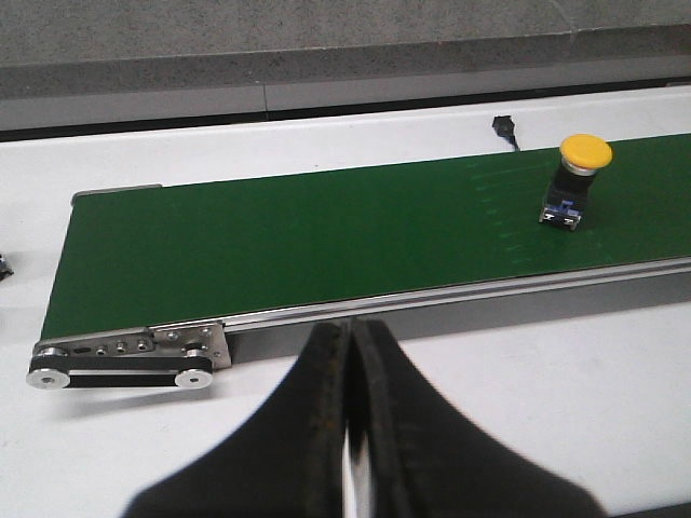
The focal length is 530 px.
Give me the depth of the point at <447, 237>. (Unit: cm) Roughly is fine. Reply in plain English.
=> The point at <447, 237> lies at roughly 44cm from the camera.
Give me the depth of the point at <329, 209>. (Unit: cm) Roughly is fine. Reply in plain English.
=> The point at <329, 209> lies at roughly 46cm from the camera.
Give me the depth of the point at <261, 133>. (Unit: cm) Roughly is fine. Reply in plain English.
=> The point at <261, 133> lies at roughly 65cm from the camera.
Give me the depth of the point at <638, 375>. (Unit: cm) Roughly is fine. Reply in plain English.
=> The point at <638, 375> lies at roughly 43cm from the camera.
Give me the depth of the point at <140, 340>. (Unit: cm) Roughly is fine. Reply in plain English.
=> The point at <140, 340> lies at roughly 38cm from the camera.
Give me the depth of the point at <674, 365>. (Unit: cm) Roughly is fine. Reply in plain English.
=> The point at <674, 365> lies at roughly 44cm from the camera.
